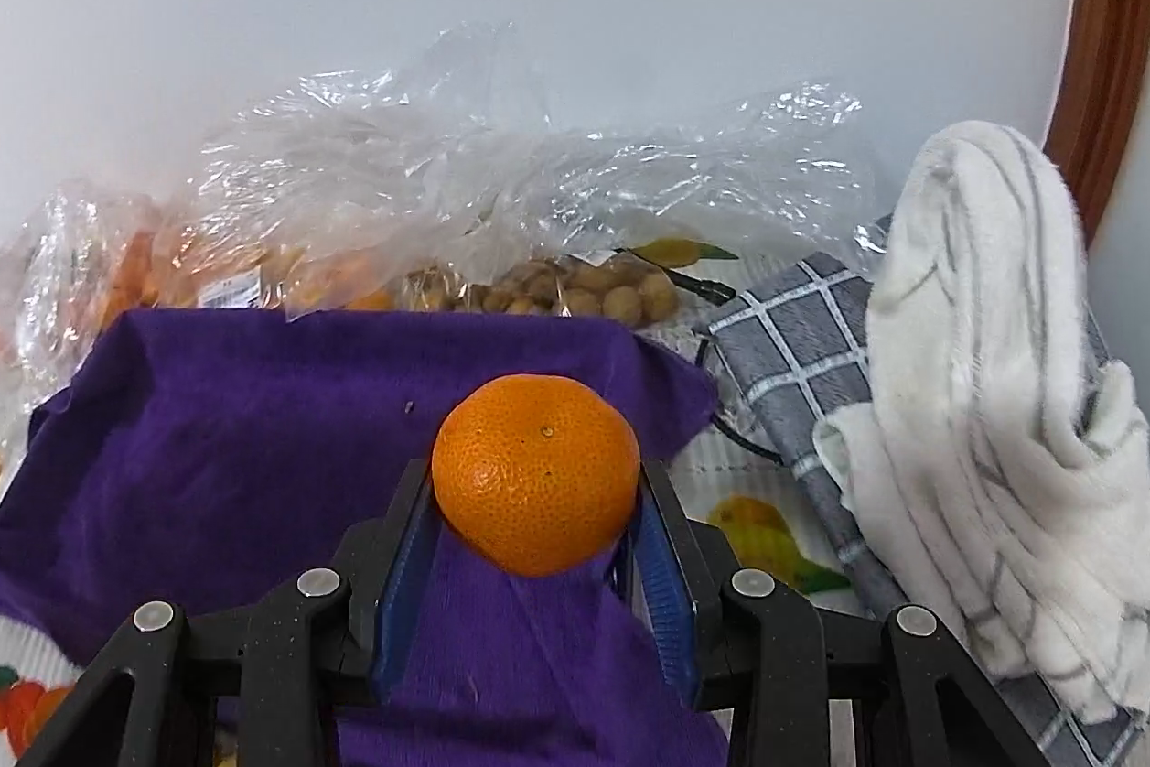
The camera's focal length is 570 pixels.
With the purple towel at column 211, row 454 as reference, answer right or left: where is the grey checked cloth at column 790, row 339 in the image?
Answer: right
Which way along the image's horizontal axis does the white towel at column 999, row 483 need to go to meet the purple towel at column 211, row 454? Reply with left or right.
Answer: left
Which way does the white towel at column 999, row 483 have to go in the picture to reach the grey checked cloth at column 790, row 339? Up or down?
Answer: up
The round orange at column 536, row 462 stays put; if you carried the grey checked cloth at column 790, row 339 there, would you move it right or left across the image?
Answer: left
Is the width of the round orange at column 536, row 462 smaller than 2cm? (yes/no)
Answer: no
Which way does the purple towel at column 211, row 454 need to move relative to the camera to reach the white towel at column 999, row 483, farther or closer?
Answer: closer
Would carrying the round orange at column 536, row 462 to the white towel at column 999, row 483 move it farther from the camera or closer to the camera?
Answer: farther
If the grey checked cloth at column 790, row 339 were pushed to the round orange at column 536, row 462, would it move closer to the viewer or farther from the viewer?
Answer: closer
